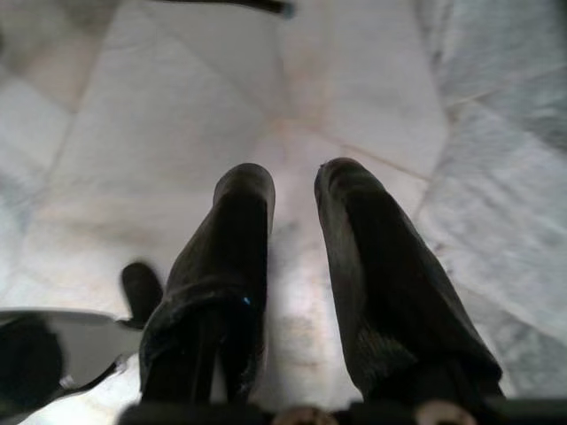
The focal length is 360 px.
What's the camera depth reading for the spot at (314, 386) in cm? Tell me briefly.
67.2 centimetres or so.
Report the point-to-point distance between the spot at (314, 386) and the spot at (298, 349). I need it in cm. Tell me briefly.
About 7.6 centimetres apart.
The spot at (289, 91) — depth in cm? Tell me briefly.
Roughly 65.5 centimetres from the viewpoint.
